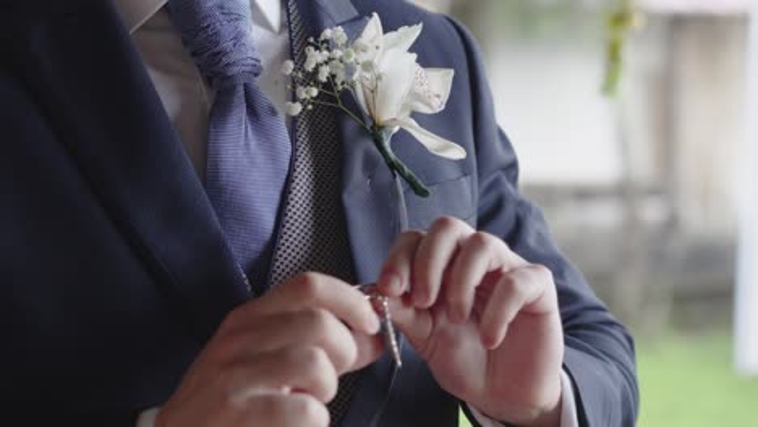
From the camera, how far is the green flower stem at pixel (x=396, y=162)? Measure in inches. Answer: 47.1in
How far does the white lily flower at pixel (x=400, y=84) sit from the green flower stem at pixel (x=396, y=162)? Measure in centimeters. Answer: 5.9cm
